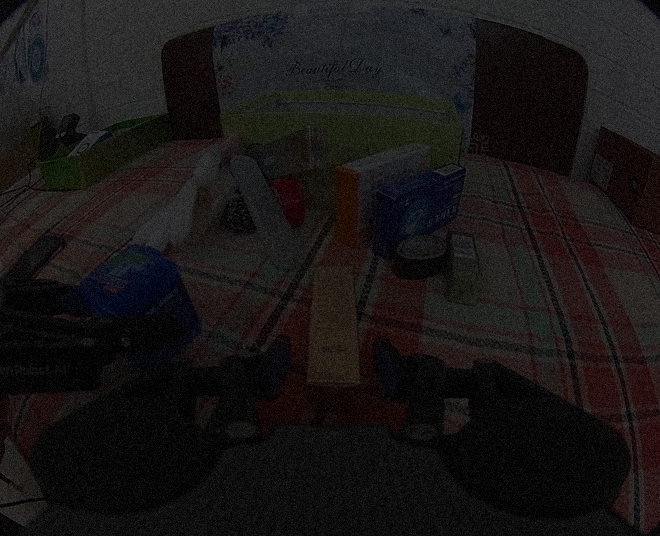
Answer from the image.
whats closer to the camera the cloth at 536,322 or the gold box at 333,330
The gold box.

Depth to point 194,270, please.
Its depth is about 23.6cm.

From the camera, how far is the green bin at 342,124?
29.1cm, roughly.

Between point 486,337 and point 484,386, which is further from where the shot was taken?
Point 486,337 sits farther back.

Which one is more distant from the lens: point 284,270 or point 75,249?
Point 75,249, by depth.

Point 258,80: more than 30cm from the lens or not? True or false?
true

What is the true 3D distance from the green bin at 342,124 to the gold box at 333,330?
Roughly 22.7cm in a straight line.

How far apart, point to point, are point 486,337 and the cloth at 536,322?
Estimated: 4.8cm.

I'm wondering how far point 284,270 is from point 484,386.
Somewhere around 18.1cm.

